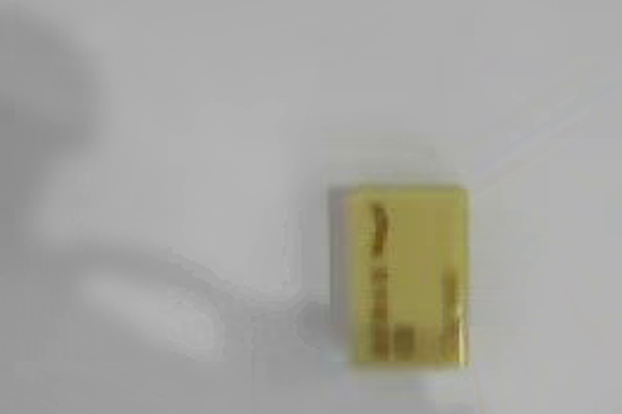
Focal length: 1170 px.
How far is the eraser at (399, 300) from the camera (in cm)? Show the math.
Actual size ≈ 3.3 cm
Edges: (399, 185), (399, 369)
Size in the image = 369 − 185 = 184 px
Distance = focal length × actual size / size in the image = 1170 × 3.3 / 184 = 21.0 cm
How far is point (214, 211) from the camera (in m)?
0.213
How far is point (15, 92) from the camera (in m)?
0.208
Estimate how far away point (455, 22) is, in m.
0.209
